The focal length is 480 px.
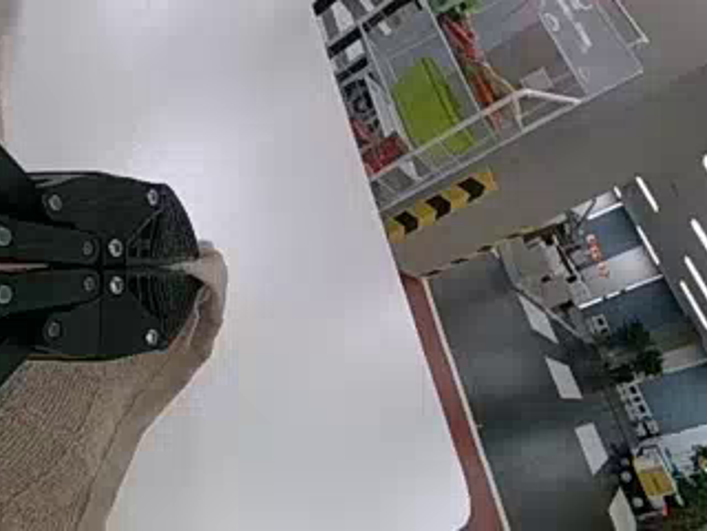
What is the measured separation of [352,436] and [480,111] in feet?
4.86

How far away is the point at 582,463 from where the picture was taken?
5.30 meters

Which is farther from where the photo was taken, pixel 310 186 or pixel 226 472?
pixel 310 186

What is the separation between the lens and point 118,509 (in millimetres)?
214

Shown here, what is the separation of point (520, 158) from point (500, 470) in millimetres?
2026

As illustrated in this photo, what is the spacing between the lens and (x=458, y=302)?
3982 millimetres

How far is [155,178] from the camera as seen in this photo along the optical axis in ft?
1.07

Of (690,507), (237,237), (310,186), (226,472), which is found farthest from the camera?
(690,507)

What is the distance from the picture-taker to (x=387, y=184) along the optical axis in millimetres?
1931

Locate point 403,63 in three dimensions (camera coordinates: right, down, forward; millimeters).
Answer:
(222, -903, 2127)

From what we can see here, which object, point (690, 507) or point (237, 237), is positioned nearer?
point (237, 237)

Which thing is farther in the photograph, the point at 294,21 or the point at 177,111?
the point at 294,21

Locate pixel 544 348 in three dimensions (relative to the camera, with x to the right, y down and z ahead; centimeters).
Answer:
(265.6, 115.1, 661.0)

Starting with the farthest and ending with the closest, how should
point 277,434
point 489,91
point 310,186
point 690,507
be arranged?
point 690,507 > point 489,91 > point 310,186 > point 277,434

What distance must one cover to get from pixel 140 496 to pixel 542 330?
737.8cm

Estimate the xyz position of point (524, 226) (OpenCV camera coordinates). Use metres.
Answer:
(1.035, -0.234, 2.878)

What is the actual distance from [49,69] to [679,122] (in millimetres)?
2667

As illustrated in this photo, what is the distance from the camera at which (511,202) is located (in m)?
2.57

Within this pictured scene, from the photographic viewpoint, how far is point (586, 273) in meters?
9.11

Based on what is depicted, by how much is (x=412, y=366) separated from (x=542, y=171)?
2.08m

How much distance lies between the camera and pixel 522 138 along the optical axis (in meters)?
2.24

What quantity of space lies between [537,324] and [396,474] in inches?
280.07

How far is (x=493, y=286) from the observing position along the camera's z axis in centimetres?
542.6
